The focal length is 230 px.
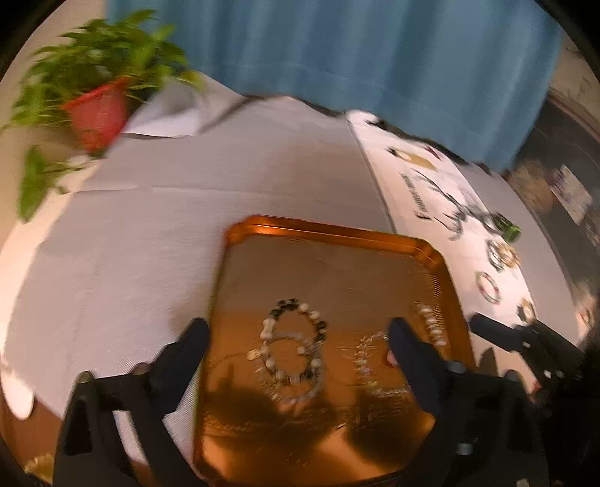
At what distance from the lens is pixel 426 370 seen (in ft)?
0.23

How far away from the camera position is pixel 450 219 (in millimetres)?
331

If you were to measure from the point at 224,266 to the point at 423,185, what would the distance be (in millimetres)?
377

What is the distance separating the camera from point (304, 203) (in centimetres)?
28.6

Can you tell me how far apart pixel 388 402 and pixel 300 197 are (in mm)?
252

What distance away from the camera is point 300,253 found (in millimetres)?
237

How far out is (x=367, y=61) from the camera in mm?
395

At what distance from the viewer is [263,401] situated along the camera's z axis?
0.486 feet

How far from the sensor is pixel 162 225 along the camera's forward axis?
231 mm

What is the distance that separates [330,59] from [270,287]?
1.723 ft

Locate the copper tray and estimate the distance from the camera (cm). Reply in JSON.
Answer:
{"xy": [338, 232], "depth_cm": 25.0}

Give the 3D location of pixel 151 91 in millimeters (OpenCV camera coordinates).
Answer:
(-292, -323, 302)

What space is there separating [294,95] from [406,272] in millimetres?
522

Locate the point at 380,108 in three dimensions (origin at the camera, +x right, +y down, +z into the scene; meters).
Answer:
(0.220, -0.396, 0.506)

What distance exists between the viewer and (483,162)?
55.0 centimetres

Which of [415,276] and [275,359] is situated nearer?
[275,359]

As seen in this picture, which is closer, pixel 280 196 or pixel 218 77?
pixel 280 196

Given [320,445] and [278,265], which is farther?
[278,265]
